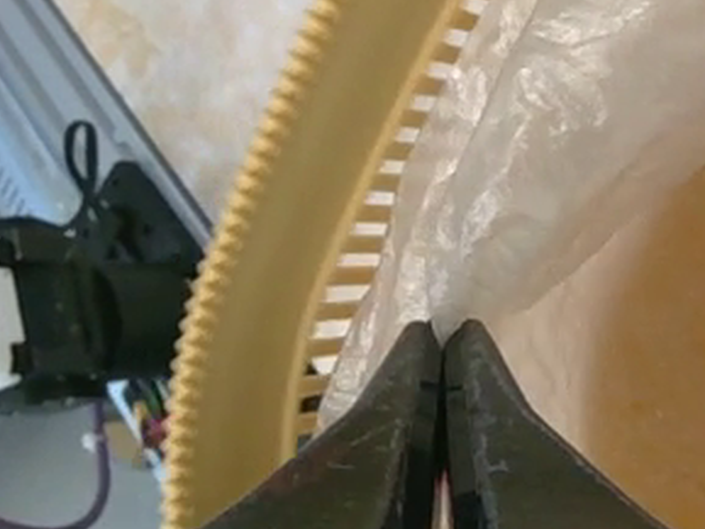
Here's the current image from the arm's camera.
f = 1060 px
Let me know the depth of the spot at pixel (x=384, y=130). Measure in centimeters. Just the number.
14.6
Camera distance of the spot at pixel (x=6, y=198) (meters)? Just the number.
0.722
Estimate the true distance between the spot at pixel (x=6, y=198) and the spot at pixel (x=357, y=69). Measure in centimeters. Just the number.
62.5
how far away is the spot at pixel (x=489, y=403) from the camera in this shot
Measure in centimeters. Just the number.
10.9
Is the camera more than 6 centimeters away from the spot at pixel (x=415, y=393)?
yes
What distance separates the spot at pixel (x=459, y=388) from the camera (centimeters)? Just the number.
11.6
